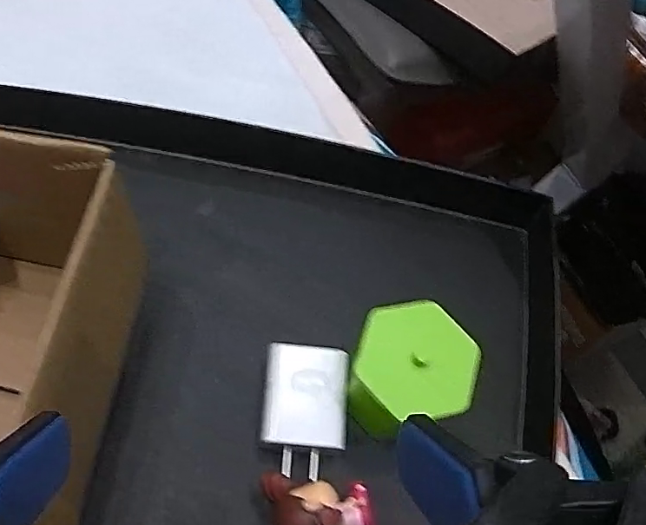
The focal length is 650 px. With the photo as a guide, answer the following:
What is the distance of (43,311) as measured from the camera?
11.98 inches

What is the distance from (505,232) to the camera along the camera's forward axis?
388 millimetres

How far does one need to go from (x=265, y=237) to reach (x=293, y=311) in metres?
0.047

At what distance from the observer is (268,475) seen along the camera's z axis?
271 millimetres

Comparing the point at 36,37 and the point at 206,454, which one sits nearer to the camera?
the point at 206,454

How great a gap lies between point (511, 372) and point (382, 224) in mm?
113

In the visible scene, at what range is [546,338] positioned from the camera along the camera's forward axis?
0.333 metres

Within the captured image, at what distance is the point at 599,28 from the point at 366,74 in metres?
0.201

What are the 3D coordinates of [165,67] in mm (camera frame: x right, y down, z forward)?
(-107, -136, 424)

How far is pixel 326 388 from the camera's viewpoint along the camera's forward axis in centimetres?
30.0

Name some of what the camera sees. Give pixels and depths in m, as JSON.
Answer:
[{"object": "cardboard box", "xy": [83, 285], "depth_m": 0.223}, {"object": "black tray", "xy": [214, 251], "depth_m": 0.348}, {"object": "green hexagonal container", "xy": [413, 368], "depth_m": 0.282}, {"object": "white charger", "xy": [305, 398], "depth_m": 0.296}]

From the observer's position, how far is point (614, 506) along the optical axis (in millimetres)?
84

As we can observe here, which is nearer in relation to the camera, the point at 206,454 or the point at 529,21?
the point at 206,454

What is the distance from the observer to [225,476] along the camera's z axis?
11.46 inches

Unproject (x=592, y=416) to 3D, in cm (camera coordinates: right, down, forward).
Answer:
(40.5, 22.4, 88.1)

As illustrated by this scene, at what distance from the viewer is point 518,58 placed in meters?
0.460

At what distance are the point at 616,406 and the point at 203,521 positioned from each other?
0.814 meters

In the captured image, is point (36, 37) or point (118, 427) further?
point (36, 37)
